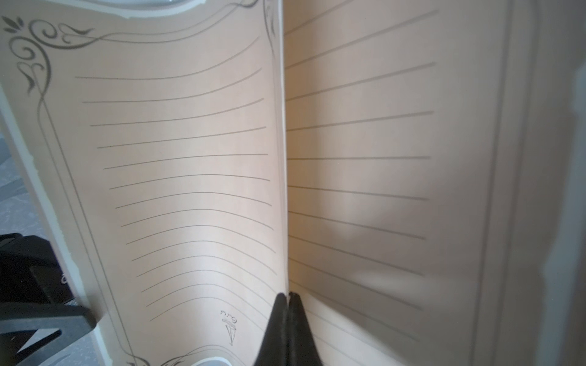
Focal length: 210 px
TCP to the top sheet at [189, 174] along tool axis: 0.064 metres
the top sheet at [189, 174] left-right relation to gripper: Left
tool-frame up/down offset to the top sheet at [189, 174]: Up: 0.031 metres
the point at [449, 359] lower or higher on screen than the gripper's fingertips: Lower
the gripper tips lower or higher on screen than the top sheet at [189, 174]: Lower
